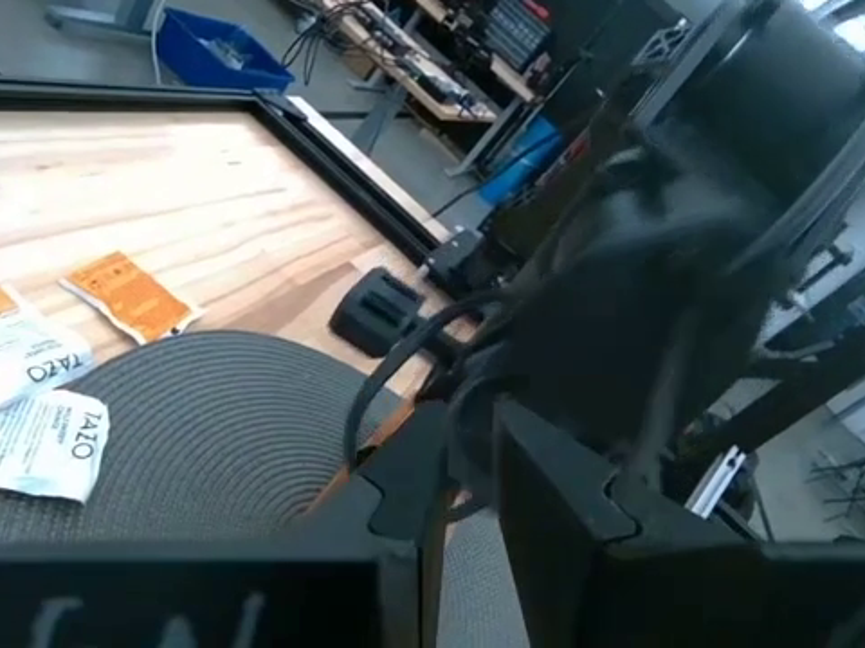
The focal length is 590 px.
**How far across, left or right, is the orange-and-white Tazo sachet at pixel (x=15, y=353) from the jaws in centimeters? No need to be exact. Digits only. Use signs: + is right.**
-23

**Ignoring left-right and up-down, how far ahead of the fingers along the approach axis is the orange-and-white Tazo sachet at pixel (x=15, y=353) in centimeters? No need to be exact. Digits only.**
19

